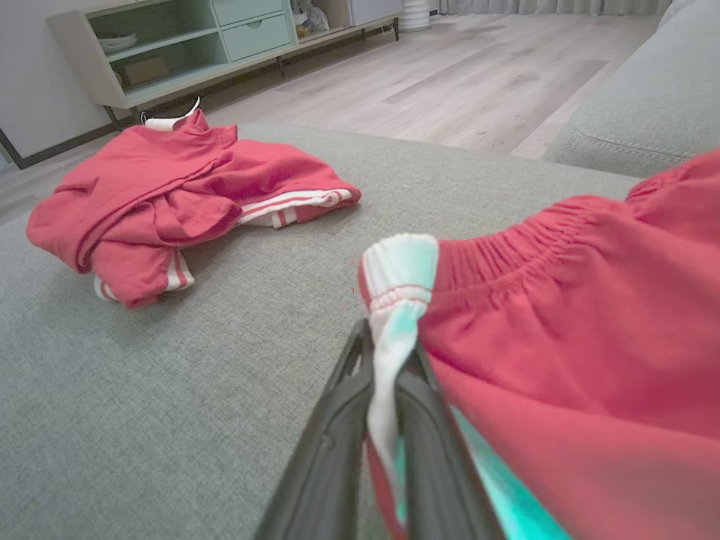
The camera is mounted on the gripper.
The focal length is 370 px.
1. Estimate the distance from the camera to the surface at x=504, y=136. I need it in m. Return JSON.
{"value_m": 1.22}
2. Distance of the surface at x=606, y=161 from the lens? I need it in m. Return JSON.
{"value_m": 0.39}
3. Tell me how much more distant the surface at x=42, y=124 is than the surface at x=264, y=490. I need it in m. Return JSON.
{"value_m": 1.58}
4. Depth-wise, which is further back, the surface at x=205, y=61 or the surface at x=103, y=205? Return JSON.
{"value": "surface at x=205, y=61"}
